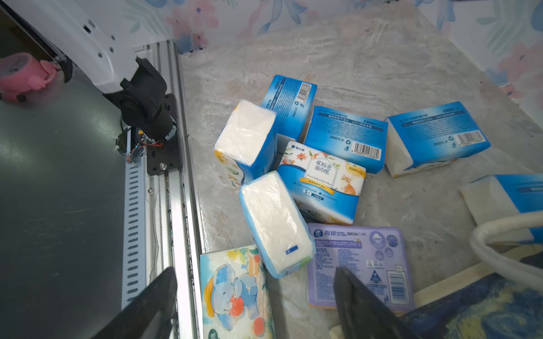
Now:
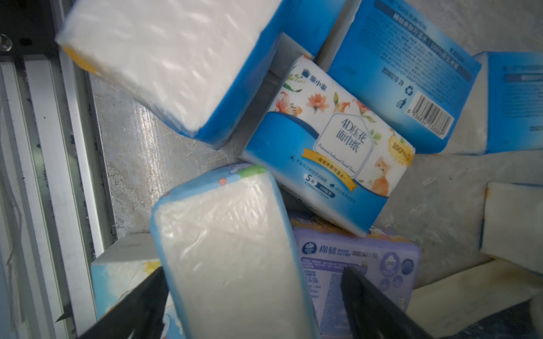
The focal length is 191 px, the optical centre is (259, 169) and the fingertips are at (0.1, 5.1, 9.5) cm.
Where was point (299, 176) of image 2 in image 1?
[301, 191]
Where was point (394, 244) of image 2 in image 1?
[377, 228]
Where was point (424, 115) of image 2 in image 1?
[362, 151]
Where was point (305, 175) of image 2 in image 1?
[304, 190]
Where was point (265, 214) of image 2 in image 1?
[278, 186]
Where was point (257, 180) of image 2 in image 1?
[273, 174]
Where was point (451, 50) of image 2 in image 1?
[364, 121]
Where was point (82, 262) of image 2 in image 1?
[185, 267]
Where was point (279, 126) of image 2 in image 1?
[285, 170]
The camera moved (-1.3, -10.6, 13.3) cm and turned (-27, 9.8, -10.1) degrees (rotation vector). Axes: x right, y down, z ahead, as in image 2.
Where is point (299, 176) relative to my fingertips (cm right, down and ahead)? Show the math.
Same point in image 1: (301, 191)
Lens distortion: small
Corrected for the turn = (301, 191) rotated by (27, -9.8, 10.1) degrees = (272, 103)
Parallax in y = 103 - 176 = -73 px
Pixels from centre = 103 - 169 = -66 px
Depth = (focal length * move down - pixels from centre * move ahead) / parallax = (191 * (-10.6) - (-66) * 13.3) / (-73) = (-2024.6 - (-877.8)) / (-73) = -1146.8 / (-73) = 15.7 cm
Right of the camera = (x - centre x) * depth / focal length = (299 - 259) * 15.7 / 191 = 3.3 cm
Down from the camera = (y - centre y) * depth / focal length = (176 - 169) * 15.7 / 191 = 0.6 cm
From the fingertips = (right, down, depth) - fingertips = (3.3, 0.6, 15.7) - (0.1, 5.1, 9.5) = (3.2, -4.5, 6.2) cm
Between the fingers? no
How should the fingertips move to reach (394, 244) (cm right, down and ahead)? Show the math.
Same point in image 1: (377, 228)
Lens distortion: small
Corrected for the turn = (377, 228) rotated by (27, -9.8, 10.1) degrees = (328, 150)
Parallax in y = 150 - 244 = -94 px
Pixels from centre = 150 - 169 = -19 px
Depth = (focal length * move down - pixels from centre * move ahead) / parallax = (191 * (-10.6) - (-19) * 13.3) / (-94) = (-2024.6 - (-252.7)) / (-94) = -1771.9 / (-94) = 18.9 cm
Right of the camera ≈ 13.5 cm
Down from the camera ≈ 6.9 cm
From the fingertips = (right, down, depth) - fingertips = (13.5, 6.9, 18.9) - (0.1, 5.1, 9.5) = (13.4, 1.8, 9.4) cm
Between the fingers? no
